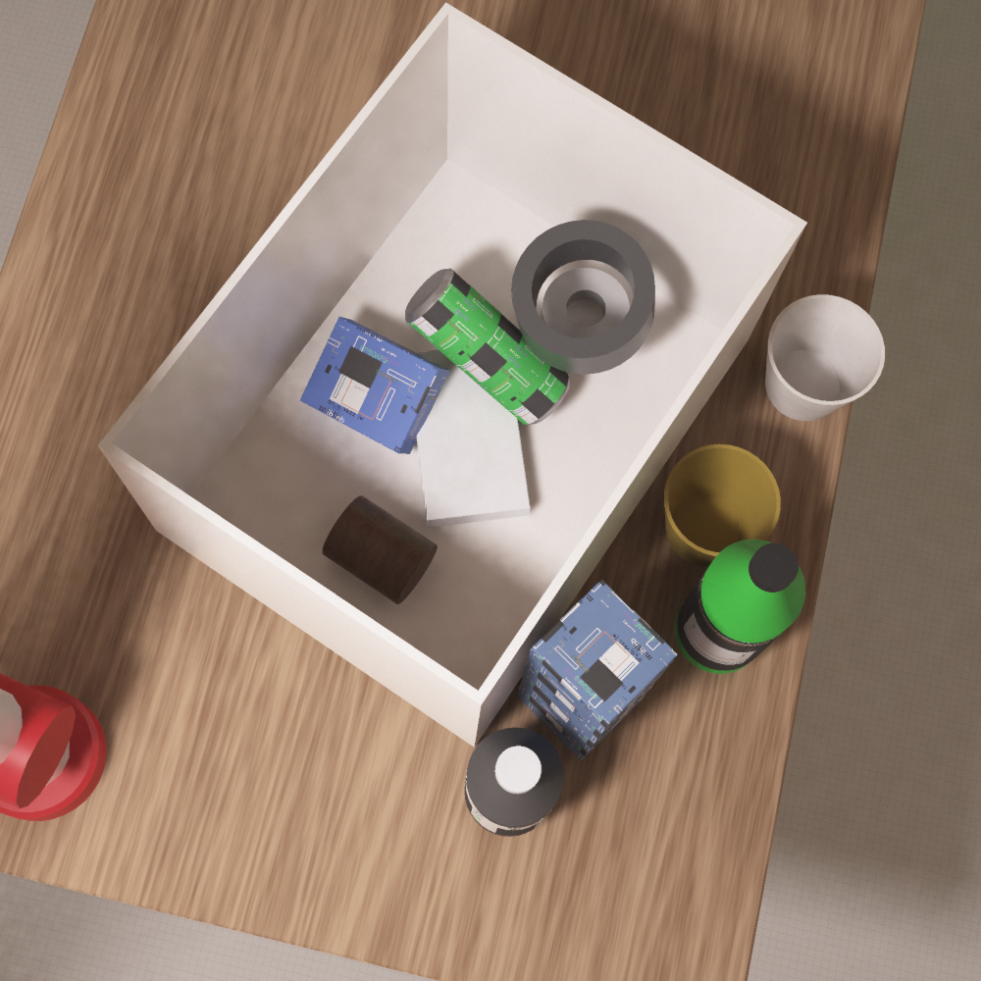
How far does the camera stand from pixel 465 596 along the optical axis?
4.040 ft

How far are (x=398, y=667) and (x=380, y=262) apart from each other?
1.269 feet

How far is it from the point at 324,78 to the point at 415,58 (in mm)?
256

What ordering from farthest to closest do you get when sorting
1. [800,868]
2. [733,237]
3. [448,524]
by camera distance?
[800,868]
[448,524]
[733,237]

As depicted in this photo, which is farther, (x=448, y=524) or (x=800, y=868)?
(x=800, y=868)

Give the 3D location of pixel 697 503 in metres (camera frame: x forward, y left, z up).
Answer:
(1.256, -0.163, -0.010)

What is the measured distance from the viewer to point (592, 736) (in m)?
1.082

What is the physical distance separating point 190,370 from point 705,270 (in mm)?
406

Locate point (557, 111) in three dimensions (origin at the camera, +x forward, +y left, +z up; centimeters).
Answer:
(115.1, -4.9, 27.5)

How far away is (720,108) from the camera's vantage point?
1358mm

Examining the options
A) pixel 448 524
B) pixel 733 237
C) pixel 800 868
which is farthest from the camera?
pixel 800 868

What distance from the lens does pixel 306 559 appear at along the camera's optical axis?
1.236m

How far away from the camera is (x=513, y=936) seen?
116.6 centimetres

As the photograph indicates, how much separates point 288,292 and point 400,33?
1.066 ft

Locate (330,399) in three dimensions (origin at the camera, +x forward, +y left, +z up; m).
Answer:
(1.237, 0.125, 0.071)

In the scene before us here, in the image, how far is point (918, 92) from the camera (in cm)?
230.9

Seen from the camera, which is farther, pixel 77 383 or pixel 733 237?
pixel 77 383

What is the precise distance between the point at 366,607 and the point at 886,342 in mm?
1204

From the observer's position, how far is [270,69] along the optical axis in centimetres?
135.6

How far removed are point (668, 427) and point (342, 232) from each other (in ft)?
1.039

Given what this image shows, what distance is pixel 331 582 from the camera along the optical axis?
4.040 feet

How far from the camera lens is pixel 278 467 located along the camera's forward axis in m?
1.256

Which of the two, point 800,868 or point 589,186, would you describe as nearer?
point 589,186
